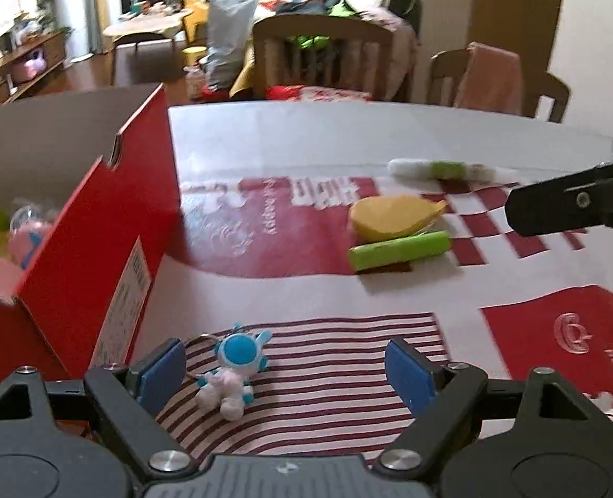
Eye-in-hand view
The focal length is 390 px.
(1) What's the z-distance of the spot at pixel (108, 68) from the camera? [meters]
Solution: 3.175 meters.
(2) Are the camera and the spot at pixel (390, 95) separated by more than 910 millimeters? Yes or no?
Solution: Yes.
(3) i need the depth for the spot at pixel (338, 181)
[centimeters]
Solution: 35.9 centimeters.
